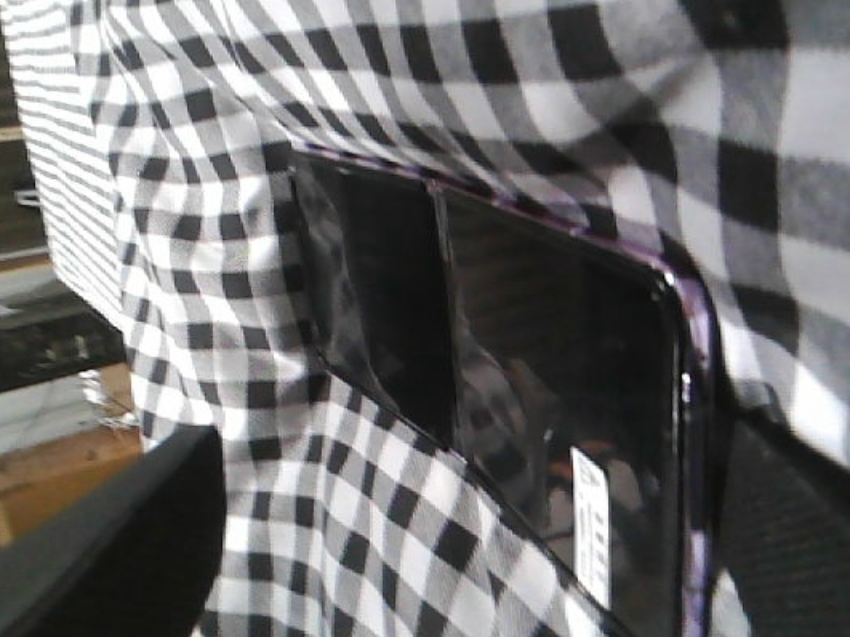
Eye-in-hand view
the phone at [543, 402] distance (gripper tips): 1.5 in
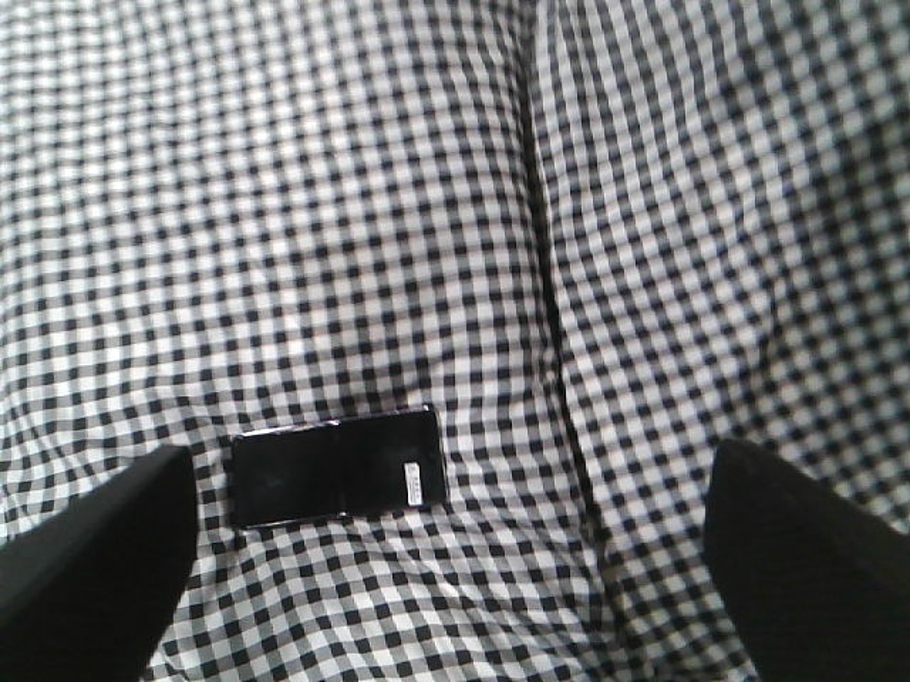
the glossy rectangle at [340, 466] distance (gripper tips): 17.6 in
